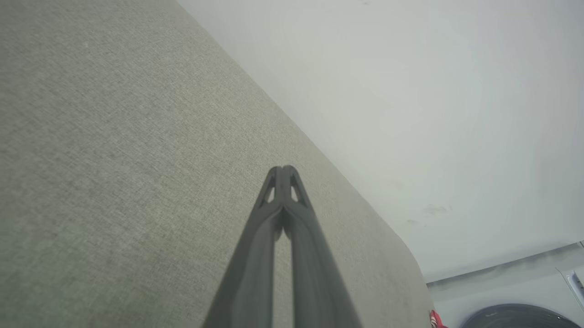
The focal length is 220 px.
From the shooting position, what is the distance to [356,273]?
32.3 centimetres

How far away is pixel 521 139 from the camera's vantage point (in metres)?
0.637

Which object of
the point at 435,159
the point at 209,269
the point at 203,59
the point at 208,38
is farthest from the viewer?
the point at 435,159

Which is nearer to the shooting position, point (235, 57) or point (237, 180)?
point (237, 180)

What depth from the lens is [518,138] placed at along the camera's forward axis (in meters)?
0.637

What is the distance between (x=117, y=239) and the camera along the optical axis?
0.459ft

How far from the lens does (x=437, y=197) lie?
787 millimetres

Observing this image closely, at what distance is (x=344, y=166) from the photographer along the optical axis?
0.756 metres

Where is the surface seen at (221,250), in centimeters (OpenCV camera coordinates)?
(-5.9, 8.1, 19.0)

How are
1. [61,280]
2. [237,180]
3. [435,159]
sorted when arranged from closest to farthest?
[61,280], [237,180], [435,159]

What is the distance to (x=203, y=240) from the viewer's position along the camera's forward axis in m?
0.182

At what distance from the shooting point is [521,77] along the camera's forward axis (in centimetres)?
54.7

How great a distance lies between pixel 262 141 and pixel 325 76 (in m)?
0.363

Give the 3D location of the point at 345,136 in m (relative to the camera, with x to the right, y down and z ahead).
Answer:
(0.166, -0.060, 0.692)

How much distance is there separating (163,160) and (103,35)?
142 millimetres

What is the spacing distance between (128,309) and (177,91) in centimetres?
20.0

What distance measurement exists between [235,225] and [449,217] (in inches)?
35.67

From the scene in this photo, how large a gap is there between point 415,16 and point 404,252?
1.829ft

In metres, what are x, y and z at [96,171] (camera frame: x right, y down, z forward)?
(-0.131, 0.011, 0.147)

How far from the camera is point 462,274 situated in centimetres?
97.9

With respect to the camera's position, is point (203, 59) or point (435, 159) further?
point (435, 159)

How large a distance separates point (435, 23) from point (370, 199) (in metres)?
0.573

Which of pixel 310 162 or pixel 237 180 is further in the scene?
pixel 310 162
